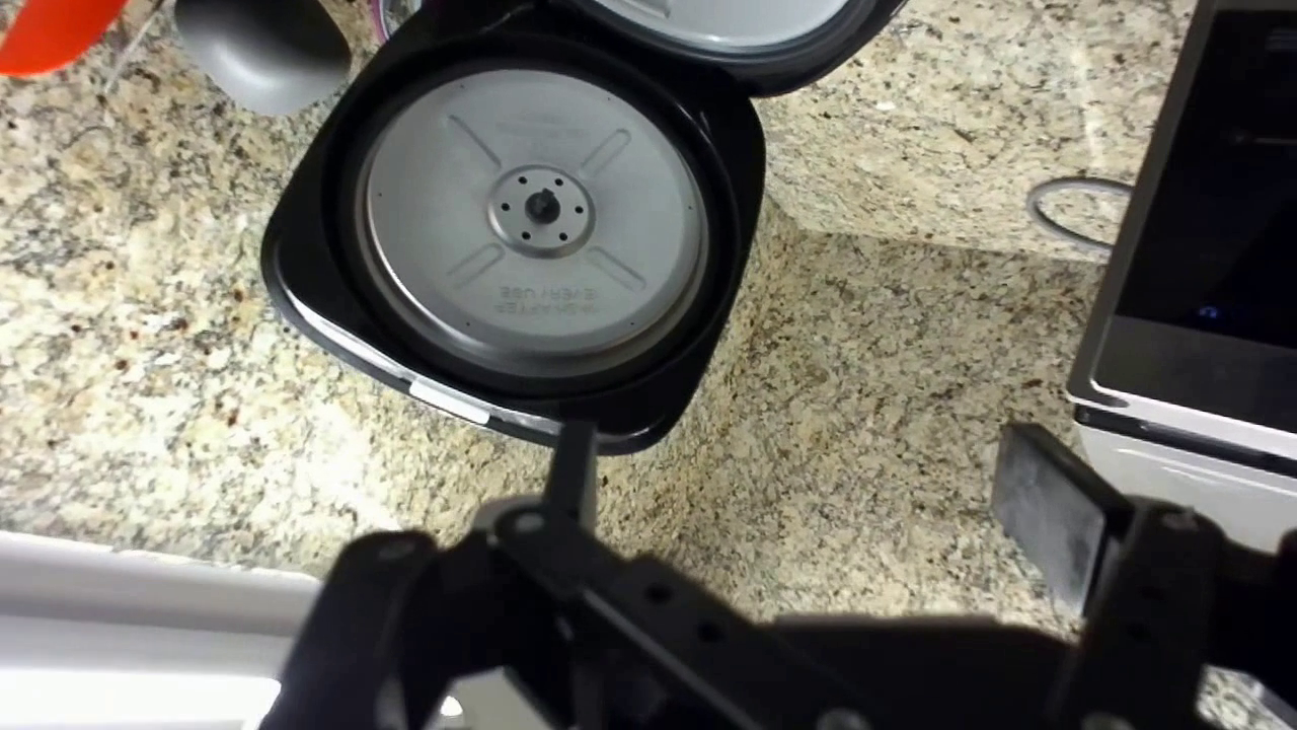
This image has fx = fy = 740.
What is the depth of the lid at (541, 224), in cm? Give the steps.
Physical size ~ 18.3 cm
Edge pixels: (360, 198), (706, 248)
Apparent size = sqrt((706 - 360)**2 + (248 - 198)**2) = 350 px
Distance = focal length * physical size / apparent size = 740 * 18.3 / 350 = 38.7 cm
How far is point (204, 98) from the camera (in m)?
0.481
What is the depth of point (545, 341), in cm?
37.6
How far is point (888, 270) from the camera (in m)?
1.042
